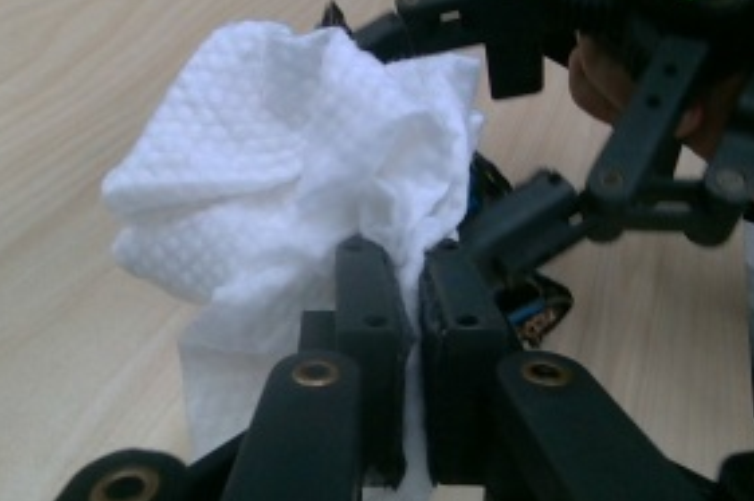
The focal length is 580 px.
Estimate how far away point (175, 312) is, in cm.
20.5
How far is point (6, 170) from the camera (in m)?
0.22
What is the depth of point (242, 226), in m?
0.11
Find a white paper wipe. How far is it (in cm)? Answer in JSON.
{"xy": [304, 148], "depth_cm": 11.0}
